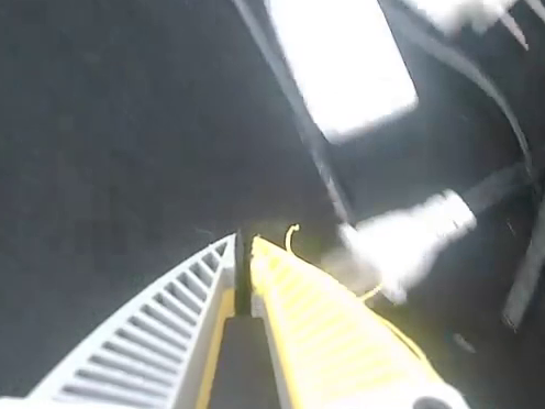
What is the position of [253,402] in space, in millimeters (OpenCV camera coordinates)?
(-6, 62, 160)

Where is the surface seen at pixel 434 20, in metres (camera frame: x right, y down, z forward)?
(0.061, -0.069, 0.184)

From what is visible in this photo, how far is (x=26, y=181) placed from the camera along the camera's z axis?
0.181 m

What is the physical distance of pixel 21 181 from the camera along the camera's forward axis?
0.593 feet

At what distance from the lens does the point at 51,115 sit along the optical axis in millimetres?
186

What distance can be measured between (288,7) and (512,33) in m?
0.085

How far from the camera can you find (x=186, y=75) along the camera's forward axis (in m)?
0.186

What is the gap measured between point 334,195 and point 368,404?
10.2 centimetres

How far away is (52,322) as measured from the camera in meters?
0.170

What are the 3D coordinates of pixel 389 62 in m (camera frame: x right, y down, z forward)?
(0.043, -0.053, 0.181)

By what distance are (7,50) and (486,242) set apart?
0.189 m

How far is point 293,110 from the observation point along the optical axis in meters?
0.180

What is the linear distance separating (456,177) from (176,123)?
0.333 ft

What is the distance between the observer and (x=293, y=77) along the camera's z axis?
0.181 metres

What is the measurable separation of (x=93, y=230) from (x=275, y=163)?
6.6 cm

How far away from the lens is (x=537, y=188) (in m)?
0.170

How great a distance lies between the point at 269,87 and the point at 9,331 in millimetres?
120

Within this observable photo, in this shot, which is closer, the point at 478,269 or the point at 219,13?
the point at 478,269

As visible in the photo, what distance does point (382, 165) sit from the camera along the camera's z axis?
17.4 cm
